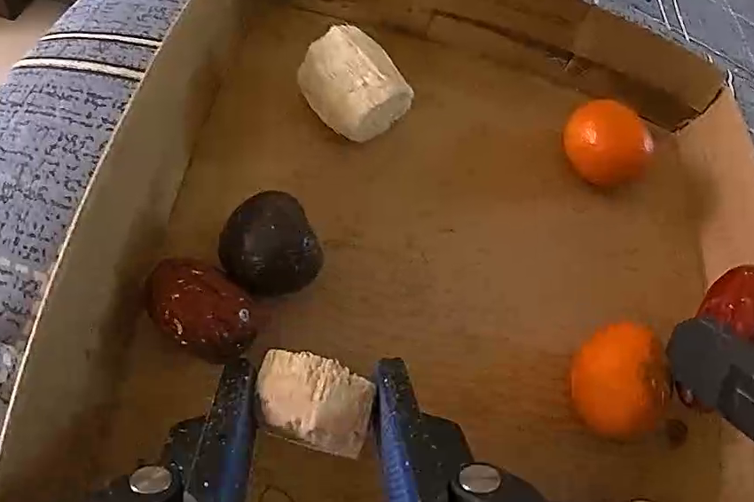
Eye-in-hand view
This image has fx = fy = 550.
the way the box located at column 177, row 98 has to move sideways to be horizontally centred in the shot: right.
Relative to the pale chunk, the red date is on the left in the image.
Vertical direction in the photo, the dark fruit located at column 270, row 243 to the box located at column 177, row 98: up.
The vertical direction in the picture that takes the dark fruit located at column 270, row 243 to the pale chunk is down.
Toward the red date located at column 200, row 307, the dark fruit located at column 270, row 243 needs a camera-frame move of 16 millimeters left, 14 millimeters down and 7 millimeters back.
